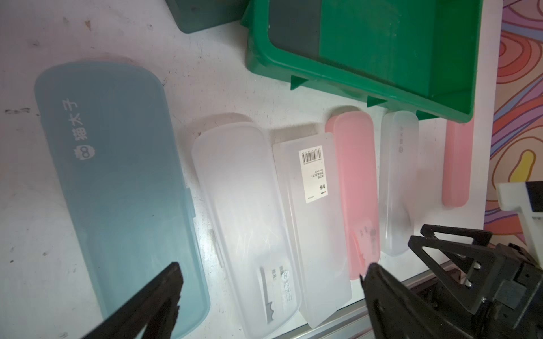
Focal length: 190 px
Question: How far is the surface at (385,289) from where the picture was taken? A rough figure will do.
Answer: around 77 mm

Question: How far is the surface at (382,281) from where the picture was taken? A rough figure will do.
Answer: around 79 mm

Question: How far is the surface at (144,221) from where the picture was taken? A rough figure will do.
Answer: around 148 mm

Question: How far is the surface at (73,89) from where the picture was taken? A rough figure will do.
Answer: around 125 mm

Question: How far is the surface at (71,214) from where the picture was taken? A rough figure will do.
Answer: around 131 mm

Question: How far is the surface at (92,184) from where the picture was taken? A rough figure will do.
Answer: around 133 mm

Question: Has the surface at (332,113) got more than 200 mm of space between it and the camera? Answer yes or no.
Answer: yes

